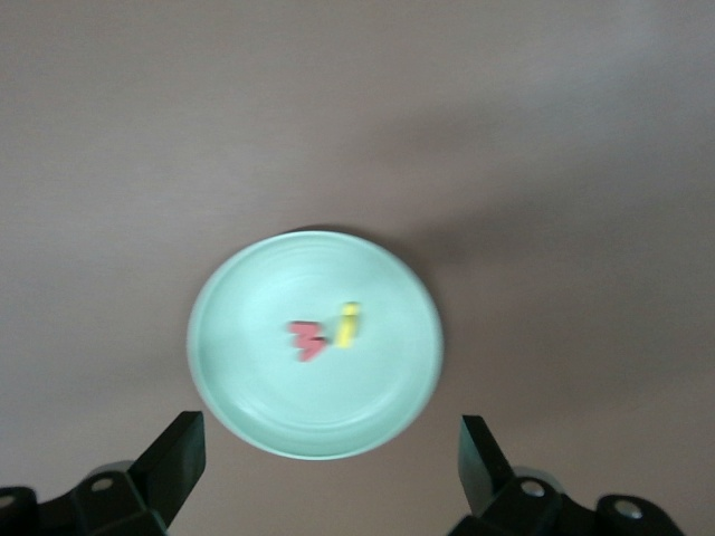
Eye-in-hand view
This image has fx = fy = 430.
How much space is there between your fingertips and the green plate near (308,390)?

Approx. 221 mm.

